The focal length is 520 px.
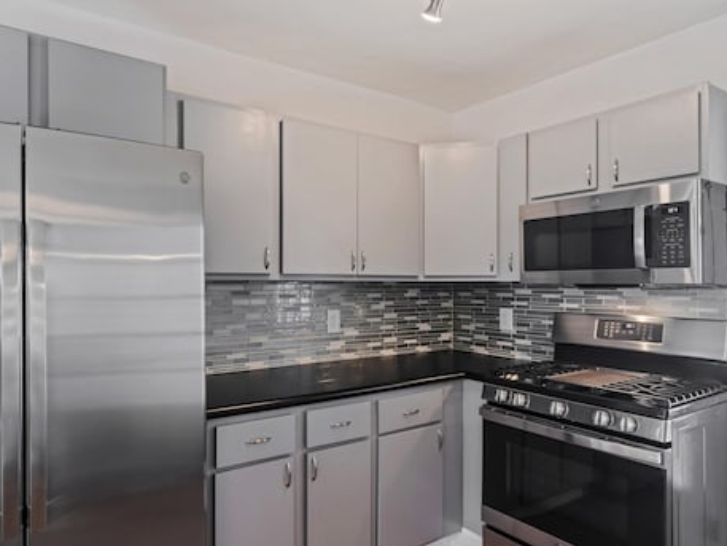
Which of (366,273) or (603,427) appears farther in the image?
(366,273)

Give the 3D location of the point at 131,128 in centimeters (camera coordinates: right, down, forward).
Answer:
(-91, -56, 195)

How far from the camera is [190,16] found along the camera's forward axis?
2.21m

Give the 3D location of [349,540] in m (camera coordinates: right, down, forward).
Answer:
(-0.07, 1.18, 2.29)

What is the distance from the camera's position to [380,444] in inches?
94.5

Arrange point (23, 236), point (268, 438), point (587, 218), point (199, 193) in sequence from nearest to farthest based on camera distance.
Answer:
point (23, 236), point (199, 193), point (268, 438), point (587, 218)

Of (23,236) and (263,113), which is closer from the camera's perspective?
(23,236)

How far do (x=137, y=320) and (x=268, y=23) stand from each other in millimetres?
1478

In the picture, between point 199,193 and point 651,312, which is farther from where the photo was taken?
point 651,312

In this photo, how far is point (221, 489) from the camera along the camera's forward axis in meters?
1.91

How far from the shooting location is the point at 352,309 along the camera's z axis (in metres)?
3.06

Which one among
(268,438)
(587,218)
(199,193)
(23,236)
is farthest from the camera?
(587,218)

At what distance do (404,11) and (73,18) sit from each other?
1407 millimetres

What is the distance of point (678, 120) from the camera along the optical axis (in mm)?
2197

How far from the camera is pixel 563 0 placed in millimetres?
2167

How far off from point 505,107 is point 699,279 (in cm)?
161

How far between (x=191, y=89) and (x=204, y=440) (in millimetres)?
1659

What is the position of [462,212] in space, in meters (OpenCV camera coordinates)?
(0.53, -0.33, 2.95)

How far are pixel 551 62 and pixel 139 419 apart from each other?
258 centimetres

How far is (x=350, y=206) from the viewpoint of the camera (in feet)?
8.71

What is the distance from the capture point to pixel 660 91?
2.57m

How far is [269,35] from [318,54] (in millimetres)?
309

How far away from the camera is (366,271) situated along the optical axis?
8.93 ft
